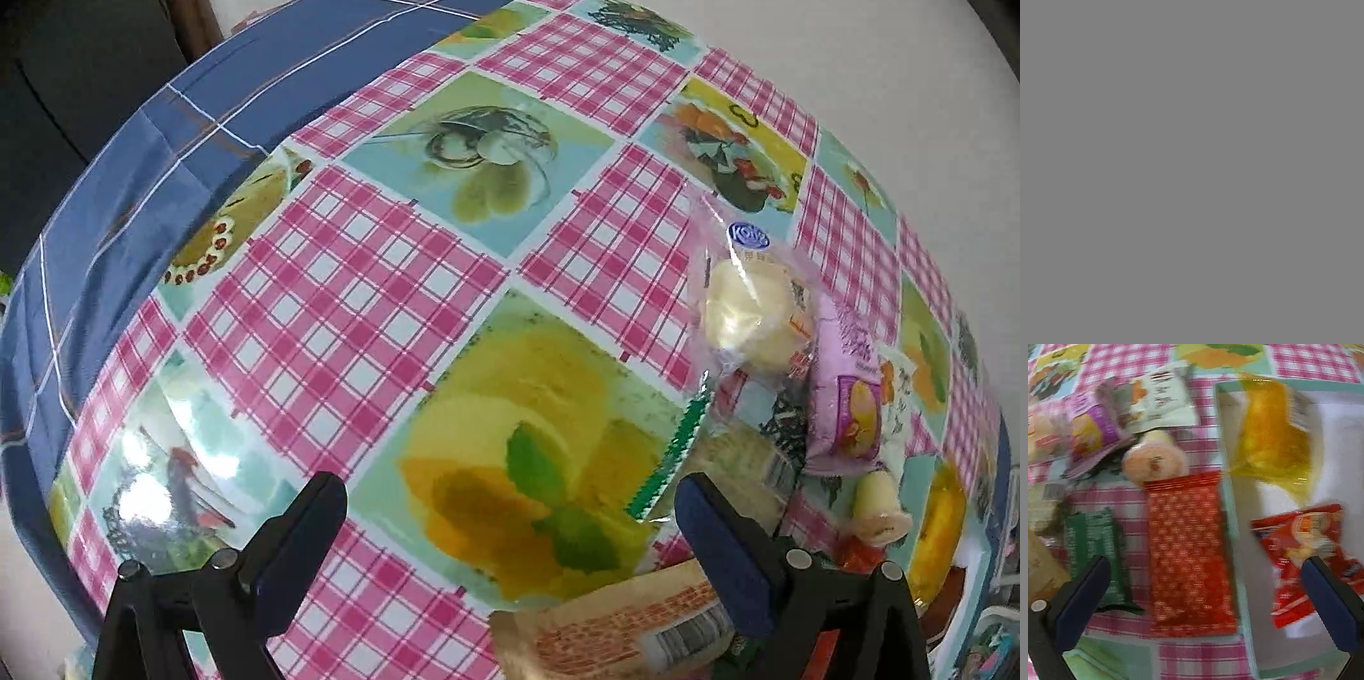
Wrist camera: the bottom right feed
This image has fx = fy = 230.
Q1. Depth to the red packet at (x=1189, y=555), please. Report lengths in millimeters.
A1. 156

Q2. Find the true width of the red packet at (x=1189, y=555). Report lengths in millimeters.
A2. 58

